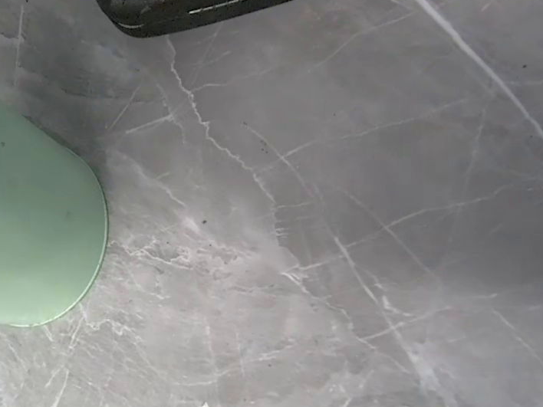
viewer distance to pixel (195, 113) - 292 millimetres
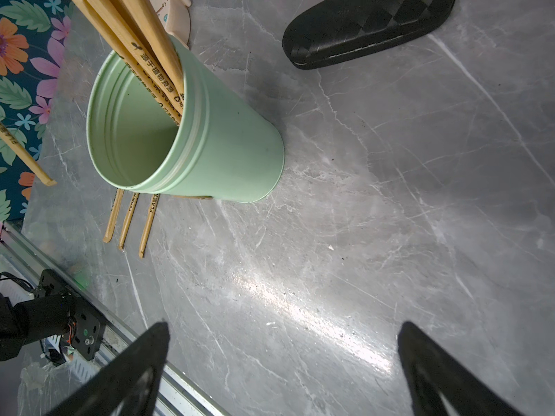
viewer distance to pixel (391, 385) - 230 millimetres
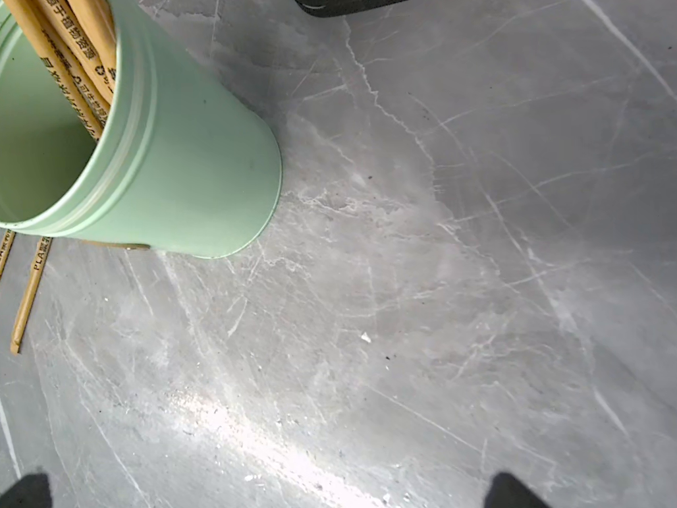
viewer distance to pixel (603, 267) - 255 millimetres
